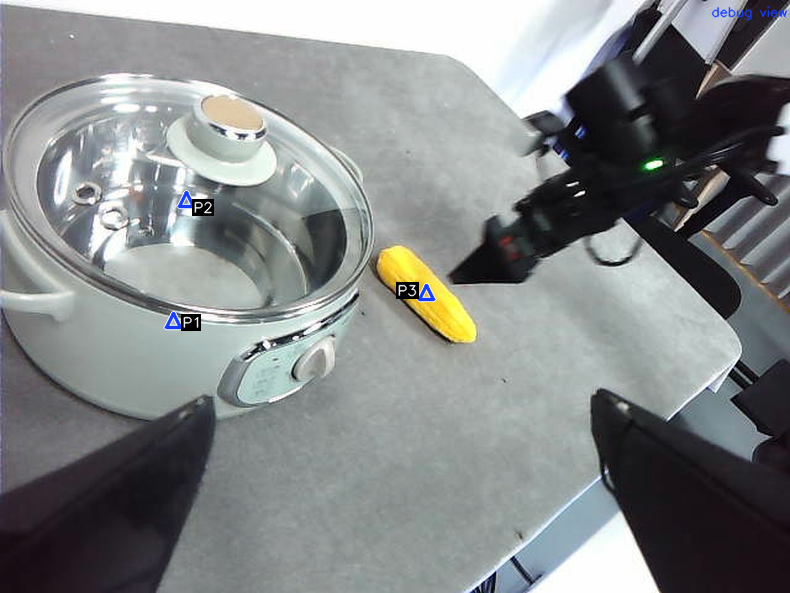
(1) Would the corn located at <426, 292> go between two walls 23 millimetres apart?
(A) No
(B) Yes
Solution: A
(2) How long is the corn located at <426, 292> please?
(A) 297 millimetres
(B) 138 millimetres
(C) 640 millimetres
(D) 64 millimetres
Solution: B
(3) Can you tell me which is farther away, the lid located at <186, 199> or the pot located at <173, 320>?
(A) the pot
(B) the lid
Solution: B
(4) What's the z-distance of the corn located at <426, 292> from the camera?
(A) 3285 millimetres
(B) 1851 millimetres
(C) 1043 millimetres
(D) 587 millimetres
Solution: D
